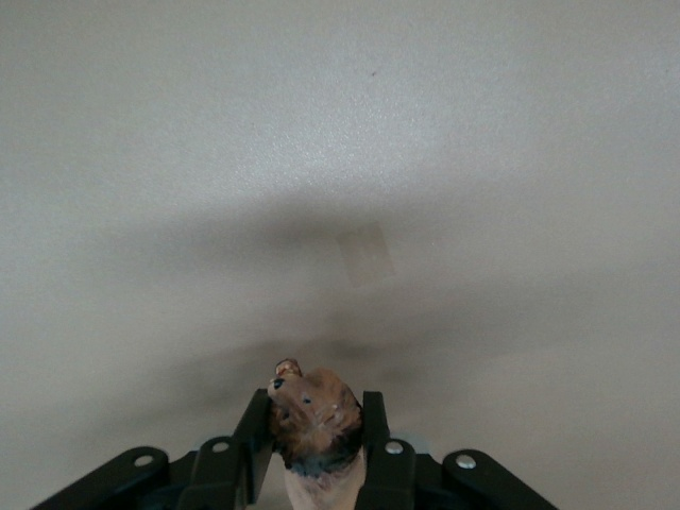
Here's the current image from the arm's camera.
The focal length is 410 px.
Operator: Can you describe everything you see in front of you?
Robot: My two black gripper fingers come up from the bottom of the view, with a small painted figurine with a brown head and a paler lower part between them. Beyond them is a pale grey surface with soft shadows, a faint beige rectangular patch and a tiny dark speck.
Operator: Tell me: pixel (611, 262) or the orange-brown lion statue @ (316, 420), which is nearer the camera?
Robot: The orange-brown lion statue @ (316, 420).
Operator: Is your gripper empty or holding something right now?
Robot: My gripper is holding something between its two fingers.
Operator: At what distance from the camera does pixel (643, 157) appear?
Robot: 213 millimetres.
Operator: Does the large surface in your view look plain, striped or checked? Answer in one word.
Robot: Plain
